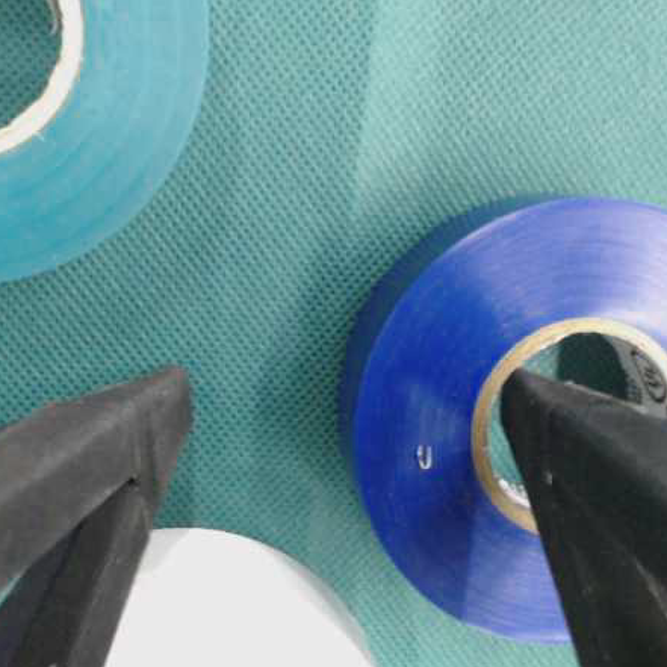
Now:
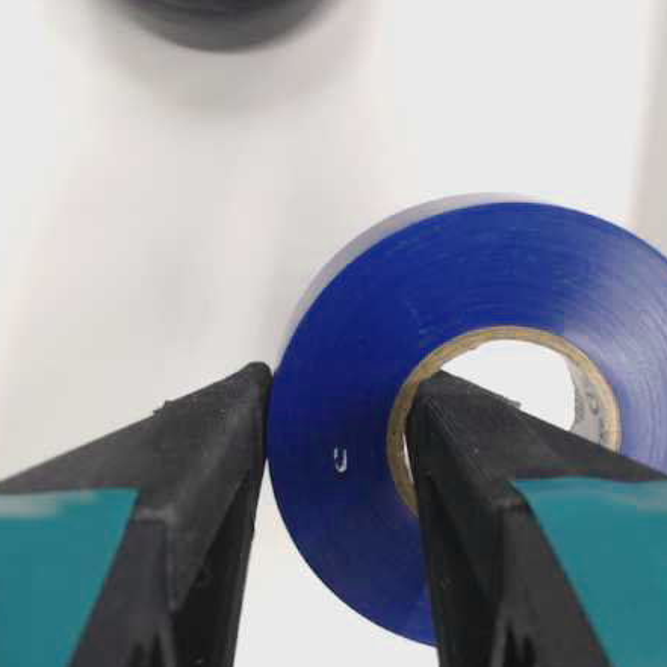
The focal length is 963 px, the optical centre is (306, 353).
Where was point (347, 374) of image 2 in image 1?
moved
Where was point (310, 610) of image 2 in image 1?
out of view
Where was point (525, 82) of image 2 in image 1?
out of view
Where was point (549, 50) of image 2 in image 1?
out of view
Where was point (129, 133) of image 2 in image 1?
out of view
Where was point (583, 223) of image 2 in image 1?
moved
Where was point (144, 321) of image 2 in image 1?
out of view
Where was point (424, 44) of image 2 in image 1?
out of view
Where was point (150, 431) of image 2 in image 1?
on the gripper
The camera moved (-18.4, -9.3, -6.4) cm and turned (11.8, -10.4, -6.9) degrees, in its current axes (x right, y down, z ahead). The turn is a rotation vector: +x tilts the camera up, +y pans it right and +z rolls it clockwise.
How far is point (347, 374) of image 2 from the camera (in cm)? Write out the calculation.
Same point in image 1: it moved, so can't triangulate
Estimated depth: about 13.2 cm
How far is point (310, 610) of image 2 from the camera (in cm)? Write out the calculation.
Same point in image 1: out of view, so can't triangulate
Estimated depth: about 23.3 cm
